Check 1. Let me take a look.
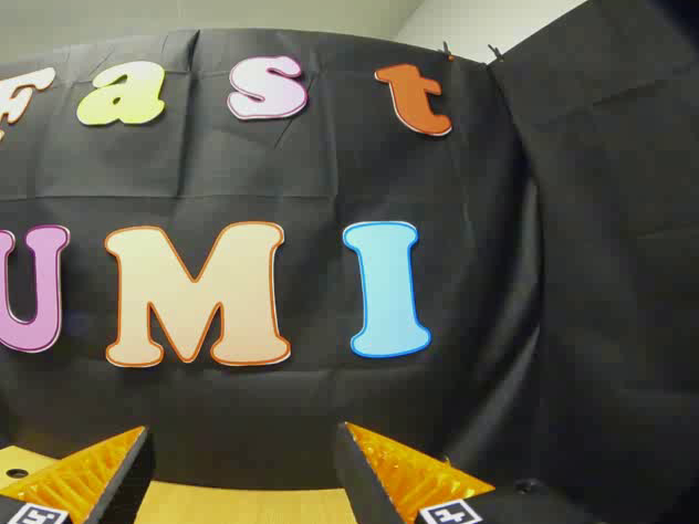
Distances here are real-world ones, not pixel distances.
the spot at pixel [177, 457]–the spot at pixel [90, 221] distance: 23.5 inches.
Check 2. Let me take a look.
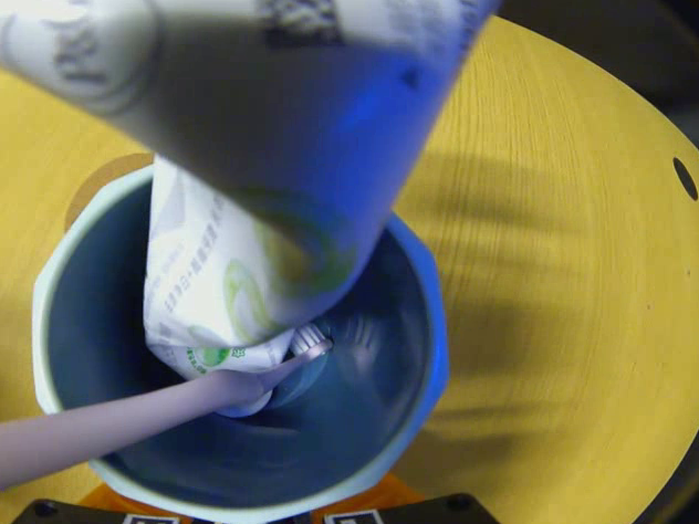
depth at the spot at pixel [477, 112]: 9.1 inches.
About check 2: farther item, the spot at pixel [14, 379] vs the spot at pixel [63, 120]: The spot at pixel [63, 120].
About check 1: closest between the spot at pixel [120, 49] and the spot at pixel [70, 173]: The spot at pixel [70, 173].
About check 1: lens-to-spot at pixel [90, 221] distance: 22.9 inches.
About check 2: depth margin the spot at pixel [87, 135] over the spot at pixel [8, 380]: 2.4 inches.
